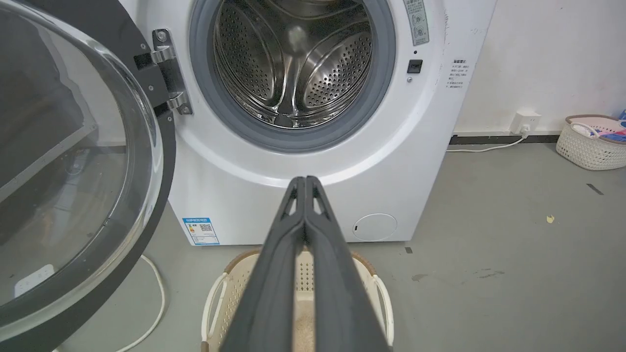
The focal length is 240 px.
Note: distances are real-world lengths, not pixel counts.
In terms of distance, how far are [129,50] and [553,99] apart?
1448 mm

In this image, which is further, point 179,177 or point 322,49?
point 322,49

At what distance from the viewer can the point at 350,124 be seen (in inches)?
18.10

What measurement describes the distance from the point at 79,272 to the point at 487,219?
0.949 meters

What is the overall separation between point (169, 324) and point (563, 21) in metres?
1.533

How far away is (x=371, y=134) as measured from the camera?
472mm

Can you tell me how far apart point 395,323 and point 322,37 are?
2.508 feet

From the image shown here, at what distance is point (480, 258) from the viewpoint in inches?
24.89

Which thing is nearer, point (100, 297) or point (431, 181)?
point (100, 297)

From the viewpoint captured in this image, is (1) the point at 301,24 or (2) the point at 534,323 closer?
(2) the point at 534,323

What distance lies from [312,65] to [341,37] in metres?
0.115

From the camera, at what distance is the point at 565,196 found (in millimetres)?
799

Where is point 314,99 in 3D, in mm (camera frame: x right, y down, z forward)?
(18, -238, 799)

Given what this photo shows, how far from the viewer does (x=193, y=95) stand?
42.7 cm

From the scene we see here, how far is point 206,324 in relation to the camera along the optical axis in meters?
0.376

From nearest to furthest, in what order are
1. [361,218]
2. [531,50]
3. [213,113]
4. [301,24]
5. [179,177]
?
[213,113]
[179,177]
[361,218]
[301,24]
[531,50]

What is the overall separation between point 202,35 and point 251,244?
0.499m

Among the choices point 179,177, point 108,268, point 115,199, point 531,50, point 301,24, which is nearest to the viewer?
point 108,268

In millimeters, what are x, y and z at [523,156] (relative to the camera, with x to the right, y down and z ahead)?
(932, -61, 998)

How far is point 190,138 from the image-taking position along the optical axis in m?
0.469

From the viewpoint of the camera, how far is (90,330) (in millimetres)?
513

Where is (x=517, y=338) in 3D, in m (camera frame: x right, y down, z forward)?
(0.447, 0.359, 0.476)

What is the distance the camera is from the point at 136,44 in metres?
0.323
